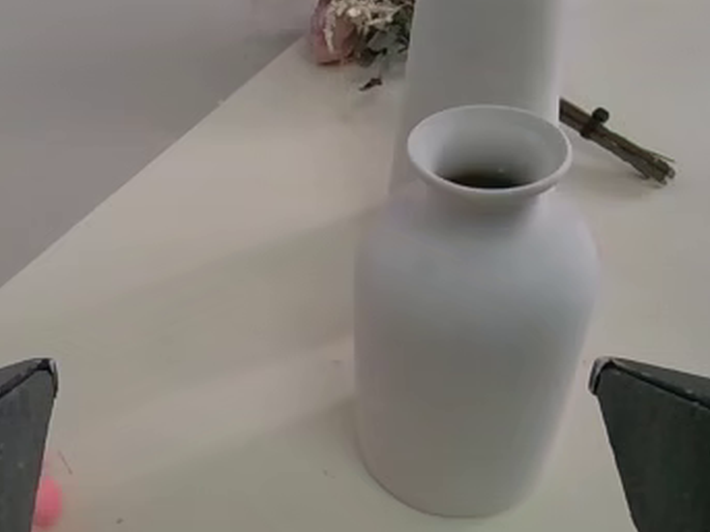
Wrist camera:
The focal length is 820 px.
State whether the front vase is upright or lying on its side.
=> The front vase is standing upright.
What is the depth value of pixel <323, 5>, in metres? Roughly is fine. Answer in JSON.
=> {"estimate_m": 0.56}
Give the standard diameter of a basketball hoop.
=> 18 inches (about 46 cm)
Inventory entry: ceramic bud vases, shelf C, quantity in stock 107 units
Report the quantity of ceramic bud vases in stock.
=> There are 107 units of ceramic bud vases in stock.
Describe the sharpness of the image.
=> Slightly soft and blurry
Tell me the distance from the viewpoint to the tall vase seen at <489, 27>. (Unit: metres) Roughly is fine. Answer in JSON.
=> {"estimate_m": 0.34}
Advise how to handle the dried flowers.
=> Gently, by the stems, without crushing them
